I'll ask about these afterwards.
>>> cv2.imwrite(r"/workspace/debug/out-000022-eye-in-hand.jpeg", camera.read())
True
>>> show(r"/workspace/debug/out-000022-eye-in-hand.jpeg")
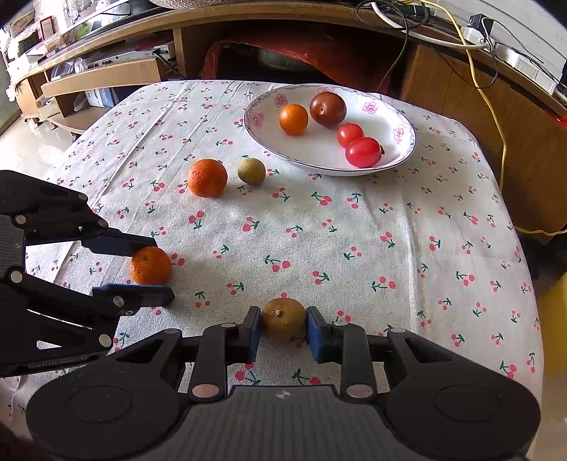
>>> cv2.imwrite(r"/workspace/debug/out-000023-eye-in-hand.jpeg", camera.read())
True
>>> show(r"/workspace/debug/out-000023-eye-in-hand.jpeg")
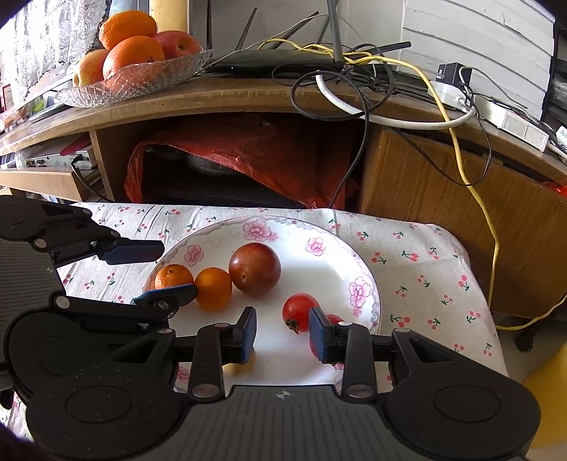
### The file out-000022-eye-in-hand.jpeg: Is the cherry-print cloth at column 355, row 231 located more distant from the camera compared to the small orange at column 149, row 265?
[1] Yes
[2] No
[1] Yes

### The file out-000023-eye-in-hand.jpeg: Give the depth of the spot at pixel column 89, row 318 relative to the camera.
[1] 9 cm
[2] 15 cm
[1] 9 cm

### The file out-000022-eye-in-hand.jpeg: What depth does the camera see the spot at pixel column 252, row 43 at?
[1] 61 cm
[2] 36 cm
[2] 36 cm

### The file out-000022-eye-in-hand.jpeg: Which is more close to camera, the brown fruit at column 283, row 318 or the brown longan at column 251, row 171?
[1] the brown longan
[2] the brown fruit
[2] the brown fruit

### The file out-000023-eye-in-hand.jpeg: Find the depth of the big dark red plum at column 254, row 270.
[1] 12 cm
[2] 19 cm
[2] 19 cm

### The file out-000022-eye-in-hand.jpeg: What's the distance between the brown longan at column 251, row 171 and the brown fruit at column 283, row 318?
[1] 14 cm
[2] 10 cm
[1] 14 cm

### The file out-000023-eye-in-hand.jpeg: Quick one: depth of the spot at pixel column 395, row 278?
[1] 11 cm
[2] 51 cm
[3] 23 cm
[3] 23 cm

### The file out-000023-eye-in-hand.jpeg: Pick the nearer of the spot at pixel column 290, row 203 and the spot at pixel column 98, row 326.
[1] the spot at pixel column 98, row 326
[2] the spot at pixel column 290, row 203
[1] the spot at pixel column 98, row 326

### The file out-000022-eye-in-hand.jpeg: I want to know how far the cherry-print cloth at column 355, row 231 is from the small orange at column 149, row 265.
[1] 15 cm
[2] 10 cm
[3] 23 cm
[1] 15 cm

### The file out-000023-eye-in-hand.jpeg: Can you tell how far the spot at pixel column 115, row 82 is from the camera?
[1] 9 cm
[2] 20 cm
[2] 20 cm

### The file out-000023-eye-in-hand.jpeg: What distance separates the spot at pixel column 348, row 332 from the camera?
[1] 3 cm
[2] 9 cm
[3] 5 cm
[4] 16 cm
[2] 9 cm

